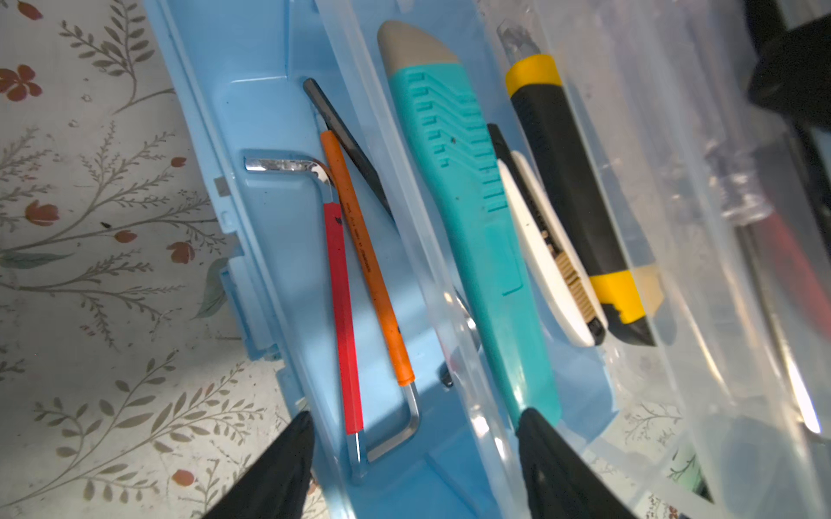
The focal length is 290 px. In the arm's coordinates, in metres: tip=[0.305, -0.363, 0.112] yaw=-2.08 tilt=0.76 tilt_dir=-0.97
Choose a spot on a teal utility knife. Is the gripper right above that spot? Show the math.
Teal utility knife: pixel (439, 114)
Spot straight below the gripper: (354, 380)
Gap right in the image ≈ 0.006 m
Gap up in the image ≈ 0.103 m
Image right, in the arm's axes = (cos(yaw), sin(yaw)) = (cos(-2.08), sin(-2.08)) = (-0.487, -0.873)
Image up, in the arm's axes = (-sin(yaw), cos(yaw)) = (0.873, -0.487)
Move = gap right × image right + gap up × image up = 0.006 × (-0.487, -0.873) + 0.103 × (0.873, -0.487) = (0.087, -0.055) m
New position = tip + move = (0.305, -0.363) + (0.087, -0.055) = (0.392, -0.418) m
Length of the move = √(0.087² + (-0.055)²) = 0.103 m
Lined up (within 0.02 m)? 0.103 ≥ 0.02, so no
